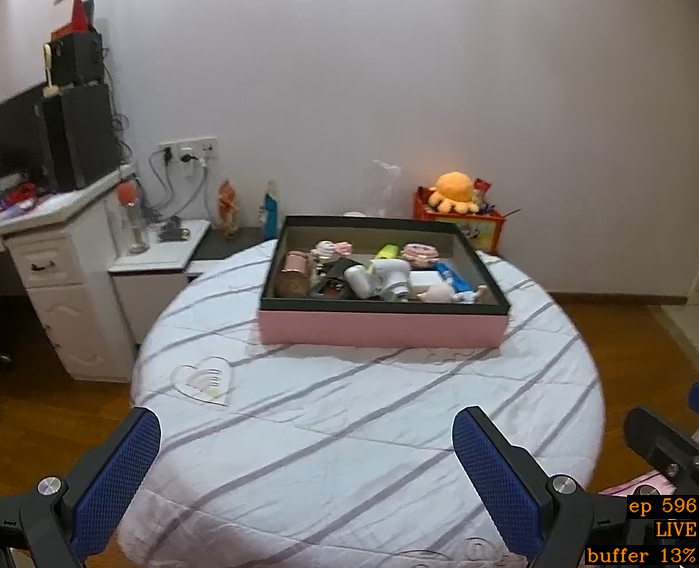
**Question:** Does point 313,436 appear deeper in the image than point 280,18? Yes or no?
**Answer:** no

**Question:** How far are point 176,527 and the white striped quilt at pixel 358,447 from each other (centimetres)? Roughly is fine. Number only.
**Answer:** 18

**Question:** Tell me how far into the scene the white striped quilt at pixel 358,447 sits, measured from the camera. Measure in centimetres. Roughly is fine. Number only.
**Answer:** 28

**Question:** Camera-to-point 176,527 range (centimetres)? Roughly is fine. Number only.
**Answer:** 22

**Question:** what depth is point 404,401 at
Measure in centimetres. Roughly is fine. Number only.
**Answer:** 32

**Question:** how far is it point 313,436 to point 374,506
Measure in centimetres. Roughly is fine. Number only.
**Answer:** 8

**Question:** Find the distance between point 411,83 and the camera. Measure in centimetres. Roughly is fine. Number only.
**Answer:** 120

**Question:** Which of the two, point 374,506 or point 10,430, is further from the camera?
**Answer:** point 10,430

